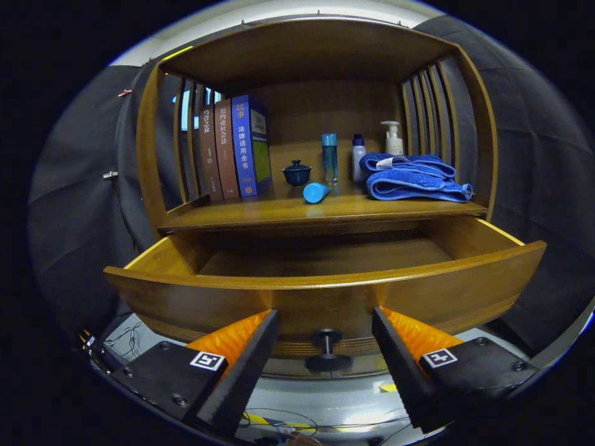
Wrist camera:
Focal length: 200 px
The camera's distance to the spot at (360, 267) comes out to 0.330 m.
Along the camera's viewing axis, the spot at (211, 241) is 0.438 m out.
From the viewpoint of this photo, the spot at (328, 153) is 0.471 m away.
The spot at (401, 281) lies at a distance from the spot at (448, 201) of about 0.246 m.
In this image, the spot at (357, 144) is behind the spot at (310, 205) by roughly 0.134 m.
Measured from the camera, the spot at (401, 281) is 0.122 m away.
